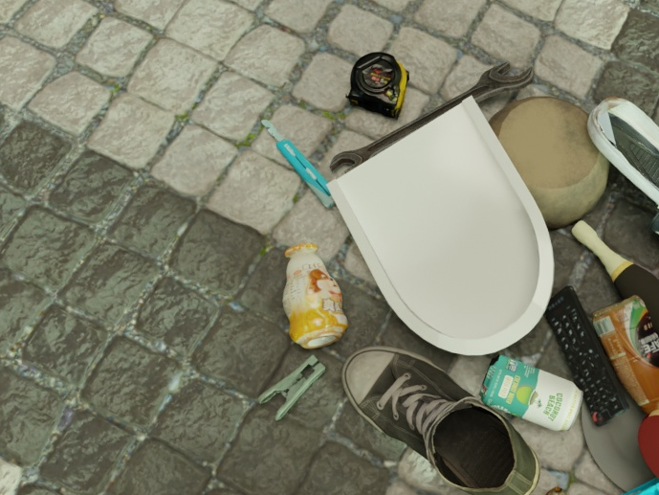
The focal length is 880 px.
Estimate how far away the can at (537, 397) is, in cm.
92.9
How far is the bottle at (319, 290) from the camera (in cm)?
94.5
